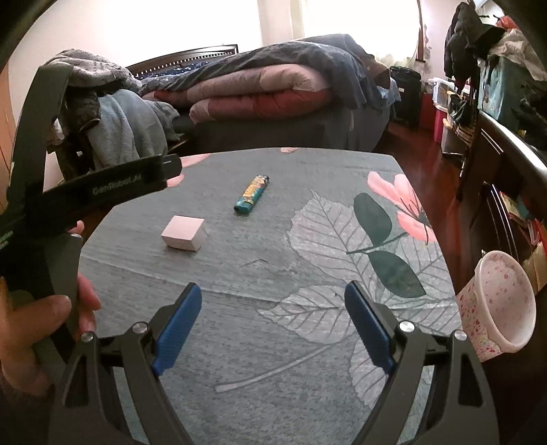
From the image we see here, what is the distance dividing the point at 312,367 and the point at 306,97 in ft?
1.792

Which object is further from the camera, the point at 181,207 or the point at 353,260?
the point at 181,207

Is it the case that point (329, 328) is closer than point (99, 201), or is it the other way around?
point (99, 201)

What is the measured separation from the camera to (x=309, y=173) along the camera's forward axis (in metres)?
0.327

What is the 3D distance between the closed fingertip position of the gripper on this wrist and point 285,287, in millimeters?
63

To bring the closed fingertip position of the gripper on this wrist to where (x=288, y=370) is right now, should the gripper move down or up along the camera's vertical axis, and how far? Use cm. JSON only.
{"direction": "down", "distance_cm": 7.3}

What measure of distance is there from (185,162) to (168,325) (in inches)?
16.59

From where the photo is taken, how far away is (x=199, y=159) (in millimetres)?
415

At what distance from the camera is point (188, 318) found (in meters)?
0.091

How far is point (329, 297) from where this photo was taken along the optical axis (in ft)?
0.579

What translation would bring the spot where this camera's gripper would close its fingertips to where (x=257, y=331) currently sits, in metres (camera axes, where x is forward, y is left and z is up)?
(0.031, 0.016, -0.050)

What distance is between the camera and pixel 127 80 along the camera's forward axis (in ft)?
1.709

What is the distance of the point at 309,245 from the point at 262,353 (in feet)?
0.395

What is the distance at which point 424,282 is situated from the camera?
0.557ft

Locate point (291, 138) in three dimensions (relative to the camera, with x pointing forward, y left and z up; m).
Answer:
(0.564, -0.048, 0.253)

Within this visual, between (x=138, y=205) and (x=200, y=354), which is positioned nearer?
(x=200, y=354)

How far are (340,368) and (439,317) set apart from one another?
108mm

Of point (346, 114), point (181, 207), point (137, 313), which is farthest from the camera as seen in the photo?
point (346, 114)

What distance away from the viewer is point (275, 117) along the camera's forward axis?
54.8 cm

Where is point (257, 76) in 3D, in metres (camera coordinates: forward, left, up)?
(0.496, 0.051, 0.437)

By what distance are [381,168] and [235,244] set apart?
28.0 centimetres

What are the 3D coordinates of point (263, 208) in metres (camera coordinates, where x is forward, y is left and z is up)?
(0.273, 0.015, 0.024)

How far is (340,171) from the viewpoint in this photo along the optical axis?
32.6 cm

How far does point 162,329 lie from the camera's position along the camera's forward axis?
7.0 cm

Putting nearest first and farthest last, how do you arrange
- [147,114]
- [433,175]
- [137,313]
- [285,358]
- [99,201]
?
[99,201] → [285,358] → [137,313] → [147,114] → [433,175]

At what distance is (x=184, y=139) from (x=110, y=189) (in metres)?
0.827

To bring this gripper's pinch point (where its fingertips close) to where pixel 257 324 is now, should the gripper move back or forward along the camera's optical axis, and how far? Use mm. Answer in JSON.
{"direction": "forward", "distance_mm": 35}
